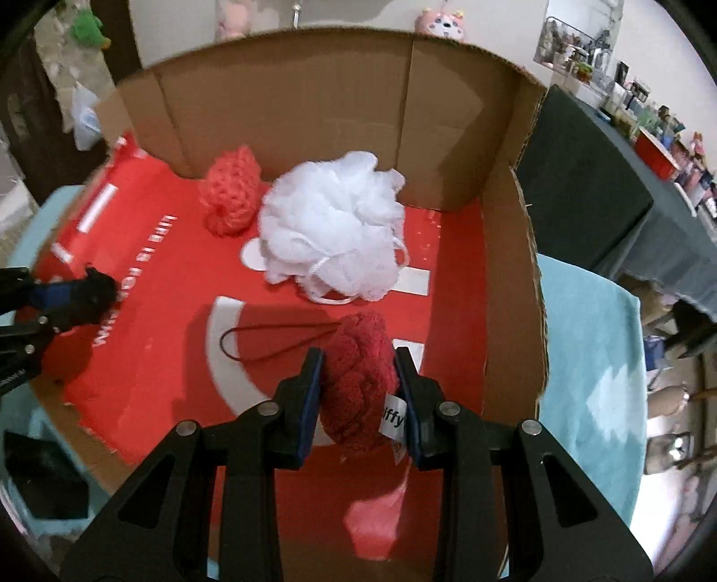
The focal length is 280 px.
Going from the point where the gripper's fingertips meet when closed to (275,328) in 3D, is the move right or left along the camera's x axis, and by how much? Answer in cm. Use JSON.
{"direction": "left", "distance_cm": 5.1}

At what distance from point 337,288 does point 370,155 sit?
3.15 inches

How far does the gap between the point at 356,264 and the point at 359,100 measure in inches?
4.40

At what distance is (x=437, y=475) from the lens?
0.120m

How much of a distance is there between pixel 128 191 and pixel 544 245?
0.979 m

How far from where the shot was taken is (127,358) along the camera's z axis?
14.5 cm

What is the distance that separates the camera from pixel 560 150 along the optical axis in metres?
0.594

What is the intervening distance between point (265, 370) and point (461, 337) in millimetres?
117

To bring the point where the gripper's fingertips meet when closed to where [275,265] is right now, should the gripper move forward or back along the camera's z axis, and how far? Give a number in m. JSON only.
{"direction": "forward", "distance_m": 0.025}

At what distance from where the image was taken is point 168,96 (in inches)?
6.21

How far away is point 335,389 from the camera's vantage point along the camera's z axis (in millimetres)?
102

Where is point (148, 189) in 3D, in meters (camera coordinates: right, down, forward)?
(-0.215, -0.100, 0.215)

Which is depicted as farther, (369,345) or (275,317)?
(275,317)

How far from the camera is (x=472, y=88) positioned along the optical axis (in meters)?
0.126

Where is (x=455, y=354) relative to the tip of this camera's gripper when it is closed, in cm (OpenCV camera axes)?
(5.7, 0.4, 2.1)

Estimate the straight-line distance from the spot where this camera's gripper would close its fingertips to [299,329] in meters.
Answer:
0.052

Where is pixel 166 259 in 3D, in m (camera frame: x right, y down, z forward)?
(-0.157, -0.022, 0.191)

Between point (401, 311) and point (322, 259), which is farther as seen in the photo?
point (401, 311)

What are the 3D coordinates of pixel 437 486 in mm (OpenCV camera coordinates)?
(44, 109, 116)

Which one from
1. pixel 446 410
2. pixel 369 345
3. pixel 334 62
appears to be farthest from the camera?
pixel 334 62

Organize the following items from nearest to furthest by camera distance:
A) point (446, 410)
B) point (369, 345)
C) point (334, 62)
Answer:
point (446, 410)
point (369, 345)
point (334, 62)

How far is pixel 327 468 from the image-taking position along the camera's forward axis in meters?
0.124

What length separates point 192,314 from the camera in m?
0.167

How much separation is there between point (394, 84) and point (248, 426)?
190 millimetres

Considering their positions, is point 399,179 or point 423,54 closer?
point 423,54

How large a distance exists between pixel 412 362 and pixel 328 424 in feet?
0.135

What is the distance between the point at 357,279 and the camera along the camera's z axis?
152 millimetres
